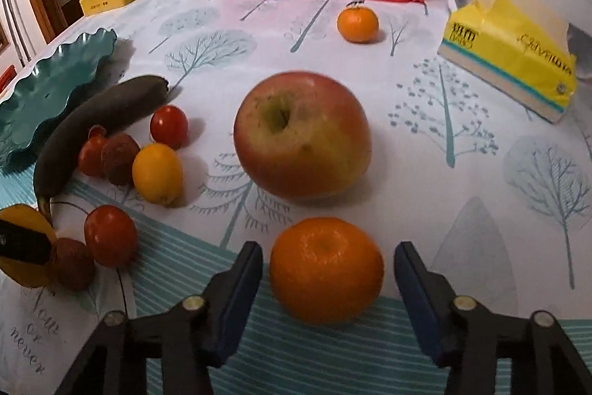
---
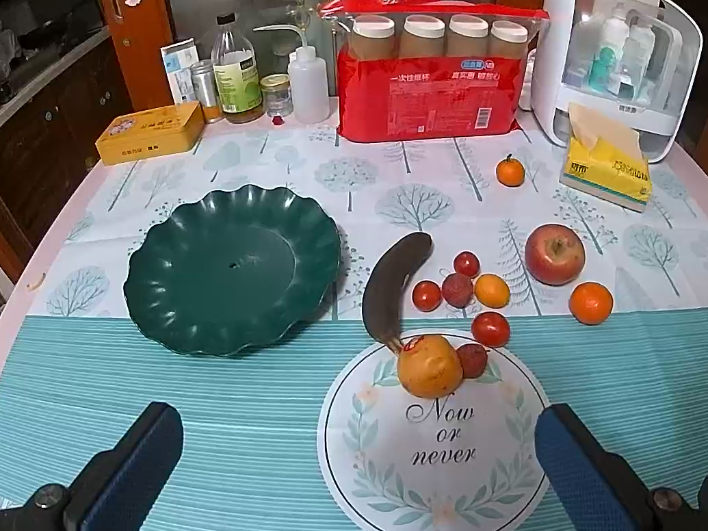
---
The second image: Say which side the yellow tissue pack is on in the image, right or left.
Right.
